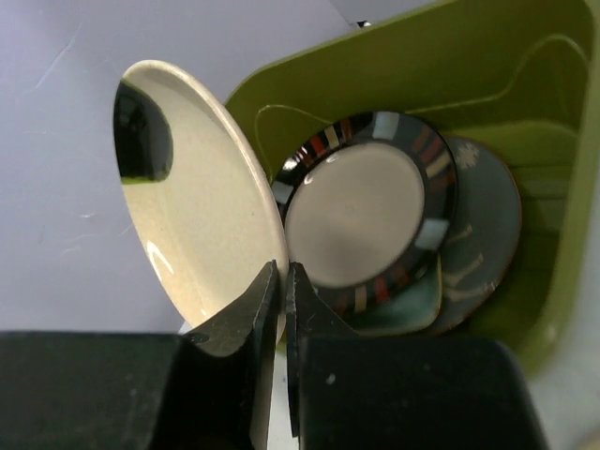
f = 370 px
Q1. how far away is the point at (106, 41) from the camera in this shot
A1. 45.8 centimeters.

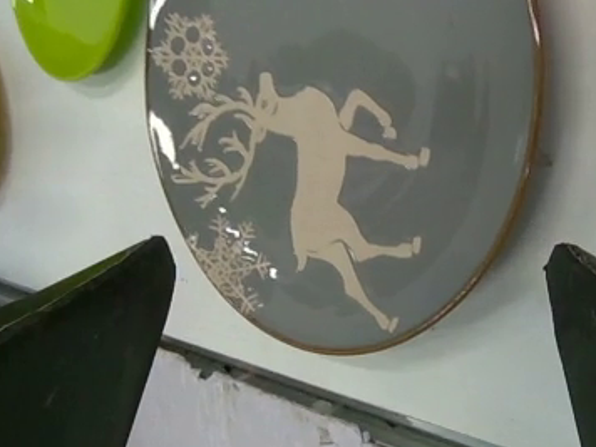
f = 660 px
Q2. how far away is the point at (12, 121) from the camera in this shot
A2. 52.0 centimeters.

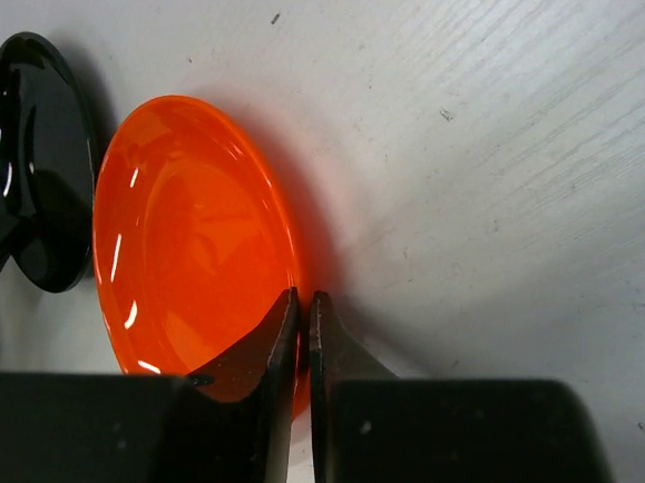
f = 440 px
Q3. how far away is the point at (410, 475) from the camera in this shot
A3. 3.0 centimeters.

